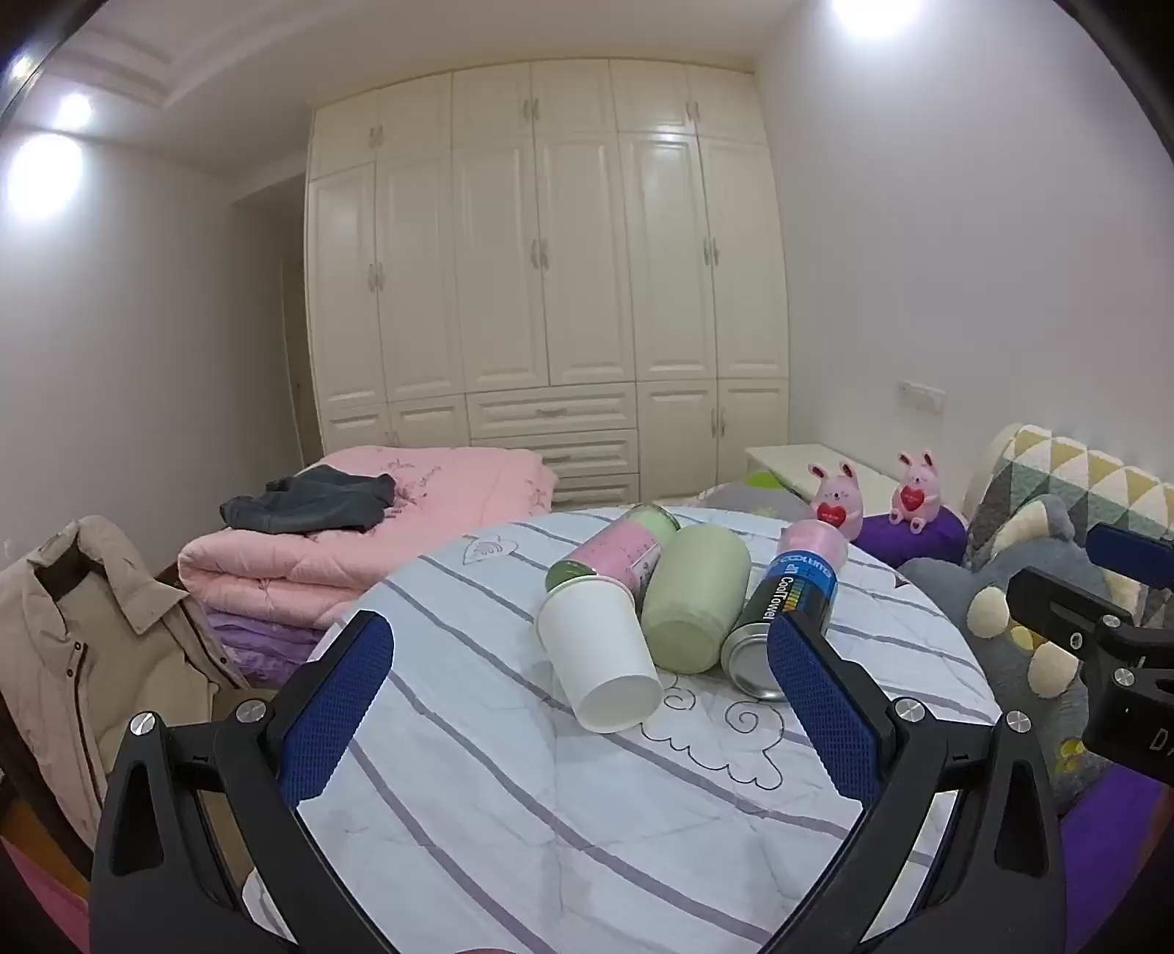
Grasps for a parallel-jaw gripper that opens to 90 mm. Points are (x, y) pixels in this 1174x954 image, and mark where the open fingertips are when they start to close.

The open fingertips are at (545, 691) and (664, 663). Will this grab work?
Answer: Yes

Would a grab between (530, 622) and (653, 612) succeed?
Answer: No

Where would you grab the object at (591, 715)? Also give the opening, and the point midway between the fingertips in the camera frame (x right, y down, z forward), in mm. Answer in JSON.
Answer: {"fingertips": [[528, 665], [664, 653]], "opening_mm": 85, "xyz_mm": [13, 111, 267]}

